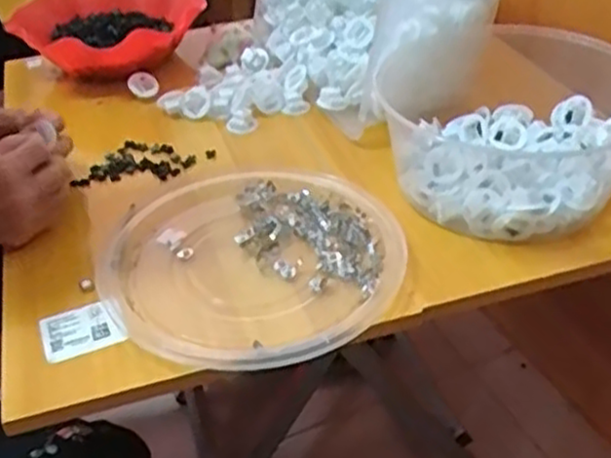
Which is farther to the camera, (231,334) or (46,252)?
(46,252)

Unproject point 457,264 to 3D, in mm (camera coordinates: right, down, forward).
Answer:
(124, 29, 600)

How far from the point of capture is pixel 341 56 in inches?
31.48

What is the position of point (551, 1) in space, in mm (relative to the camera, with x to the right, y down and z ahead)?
(298, -276, 898)

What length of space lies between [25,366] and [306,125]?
394 millimetres

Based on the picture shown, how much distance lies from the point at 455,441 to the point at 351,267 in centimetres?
48.8

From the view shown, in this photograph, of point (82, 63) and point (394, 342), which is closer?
point (82, 63)

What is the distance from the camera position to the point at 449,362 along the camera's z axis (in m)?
1.20

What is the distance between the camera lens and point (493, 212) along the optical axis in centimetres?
58.8

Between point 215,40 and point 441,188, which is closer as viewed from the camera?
point 441,188

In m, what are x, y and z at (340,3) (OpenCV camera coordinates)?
(0.040, -0.256, 0.832)

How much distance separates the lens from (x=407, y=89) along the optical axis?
0.73m

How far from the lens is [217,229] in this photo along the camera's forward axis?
62.6cm

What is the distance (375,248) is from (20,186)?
0.934 feet

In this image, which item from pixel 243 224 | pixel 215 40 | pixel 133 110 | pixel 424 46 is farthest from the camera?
pixel 215 40

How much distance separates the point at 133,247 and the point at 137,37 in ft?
1.12

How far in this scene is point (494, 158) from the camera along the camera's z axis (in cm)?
60.9

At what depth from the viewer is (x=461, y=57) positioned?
742 mm

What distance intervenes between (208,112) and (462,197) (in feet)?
1.04

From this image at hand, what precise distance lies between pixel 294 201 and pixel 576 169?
236mm

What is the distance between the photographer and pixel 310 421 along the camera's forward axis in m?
1.11

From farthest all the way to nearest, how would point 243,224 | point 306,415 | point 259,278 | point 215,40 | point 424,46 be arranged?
1. point 306,415
2. point 215,40
3. point 424,46
4. point 243,224
5. point 259,278

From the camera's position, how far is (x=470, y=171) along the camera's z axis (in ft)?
2.02
